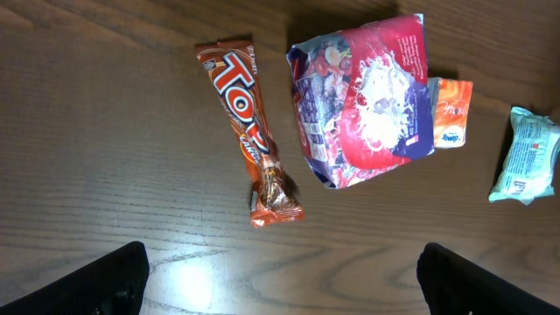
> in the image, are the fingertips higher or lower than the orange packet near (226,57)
lower
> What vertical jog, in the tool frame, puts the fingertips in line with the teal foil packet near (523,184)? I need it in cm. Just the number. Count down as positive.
+12.6
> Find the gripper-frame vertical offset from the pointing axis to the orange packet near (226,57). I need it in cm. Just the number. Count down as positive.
-4.4
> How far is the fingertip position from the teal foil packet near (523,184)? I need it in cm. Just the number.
43.1
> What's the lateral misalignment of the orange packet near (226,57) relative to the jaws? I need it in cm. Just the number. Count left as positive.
+4.6
